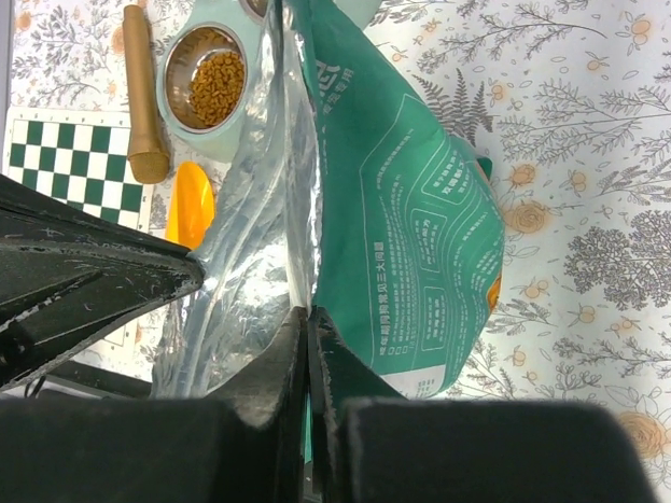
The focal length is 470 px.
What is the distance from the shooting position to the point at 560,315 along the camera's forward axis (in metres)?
0.421

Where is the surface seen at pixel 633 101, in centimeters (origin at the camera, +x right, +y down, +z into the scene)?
(24.9, -12.5, 40.1)

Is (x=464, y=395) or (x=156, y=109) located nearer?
(x=464, y=395)

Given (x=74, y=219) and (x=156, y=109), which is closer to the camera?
(x=74, y=219)

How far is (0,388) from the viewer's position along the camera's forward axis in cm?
15.5

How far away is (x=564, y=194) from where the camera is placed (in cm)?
42.0

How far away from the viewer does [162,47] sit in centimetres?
59.6

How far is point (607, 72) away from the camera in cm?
40.8

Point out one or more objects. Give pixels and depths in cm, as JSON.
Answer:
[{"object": "steel bowl", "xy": [176, 79], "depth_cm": 53.9}, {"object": "orange scoop", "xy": [194, 204], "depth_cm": 53.6}]

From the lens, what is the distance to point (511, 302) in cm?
43.7

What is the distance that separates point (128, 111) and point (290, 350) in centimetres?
62.0

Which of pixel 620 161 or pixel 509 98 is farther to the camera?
pixel 509 98

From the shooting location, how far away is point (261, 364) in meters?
0.094

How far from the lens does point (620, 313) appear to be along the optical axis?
0.404m

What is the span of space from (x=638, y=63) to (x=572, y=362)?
0.850 ft

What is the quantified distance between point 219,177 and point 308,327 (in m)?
0.472

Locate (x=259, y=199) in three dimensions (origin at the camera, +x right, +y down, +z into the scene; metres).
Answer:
(-0.027, -0.018, 0.162)

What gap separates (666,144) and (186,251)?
0.402m
